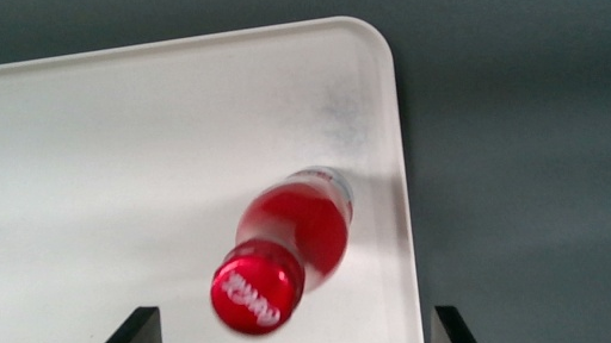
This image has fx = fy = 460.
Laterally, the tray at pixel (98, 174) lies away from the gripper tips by 15.1 centimeters left.
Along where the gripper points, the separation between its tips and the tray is 17.7 centimeters.
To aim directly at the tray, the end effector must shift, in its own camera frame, up.
